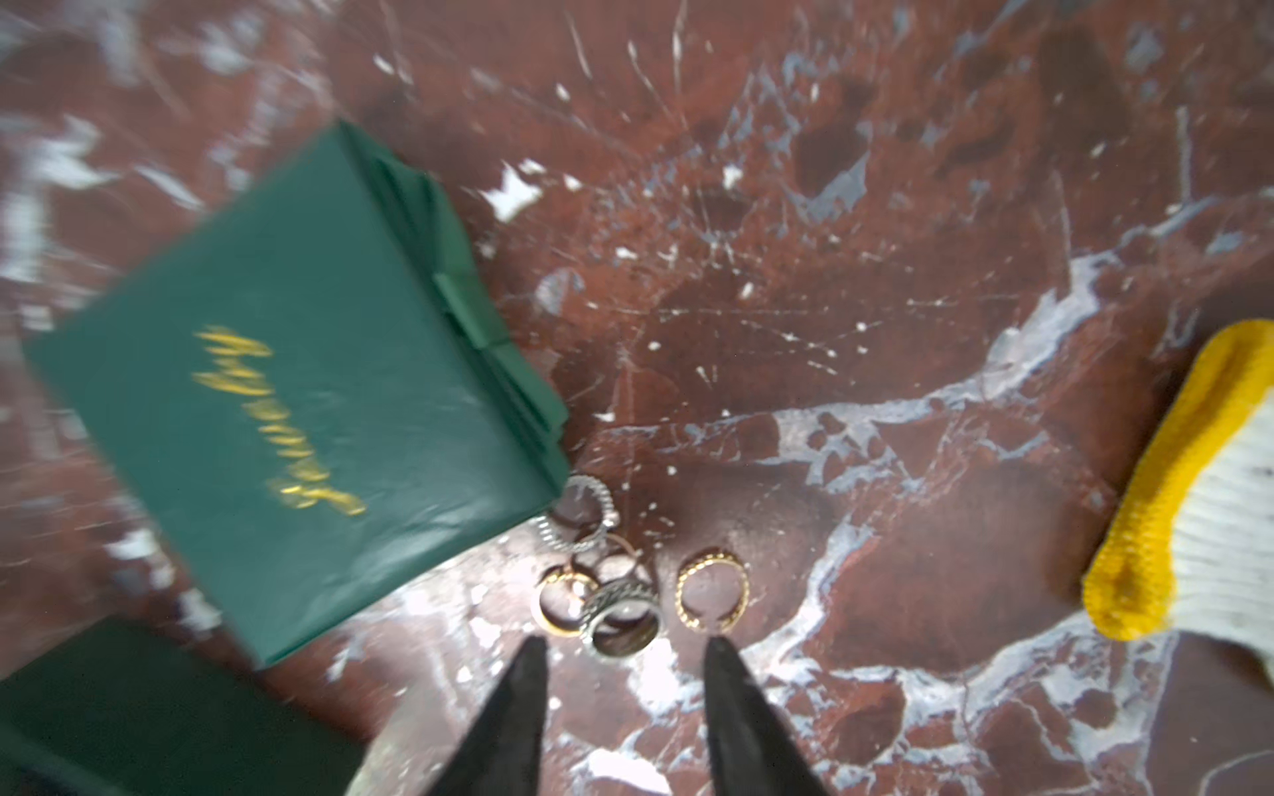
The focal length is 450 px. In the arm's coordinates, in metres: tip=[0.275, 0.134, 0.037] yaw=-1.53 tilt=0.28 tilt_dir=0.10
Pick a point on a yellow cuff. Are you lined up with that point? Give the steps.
Yellow cuff: pixel (1152, 511)
Where the gripper would land: (627, 578)
Gap right in the picture ≈ 0.130 m
Gap up in the picture ≈ 0.023 m
Picture right, in the arm's axes = (cos(yaw), sin(yaw)) = (cos(-1.53), sin(-1.53)) = (0.041, -0.999)
Picture up, in the arm's axes = (-sin(yaw), cos(yaw)) = (0.999, 0.041)
Move = gap right * picture right + gap up * picture up = 0.130 * (0.041, -0.999) + 0.023 * (0.999, 0.041) = (0.028, -0.129) m
Goal = tip + move = (0.275, 0.134) + (0.028, -0.129) = (0.303, 0.005) m
Distance to move = sqrt(0.028^2 + (-0.129)^2) = 0.132 m
Lined up (within 0.02 m)? 0.132 >= 0.02, so no
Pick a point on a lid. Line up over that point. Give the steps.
Lid: pixel (290, 394)
Where the gripper would land: (627, 578)
Gap right in the picture ≈ -0.071 m
Gap up in the picture ≈ 0.050 m
Picture right, in the arm's axes = (cos(yaw), sin(yaw)) = (cos(-1.53), sin(-1.53)) = (0.041, -0.999)
Picture up, in the arm's axes = (-sin(yaw), cos(yaw)) = (0.999, 0.041)
Move = gap right * picture right + gap up * picture up = -0.071 * (0.041, -0.999) + 0.050 * (0.999, 0.041) = (0.047, 0.073) m
Goal = tip + move = (0.275, 0.134) + (0.047, 0.073) = (0.322, 0.207) m
Distance to move = sqrt(0.047^2 + 0.073^2) = 0.087 m
Lined up before the move (within 0.02 m)? 0.087 >= 0.02, so no
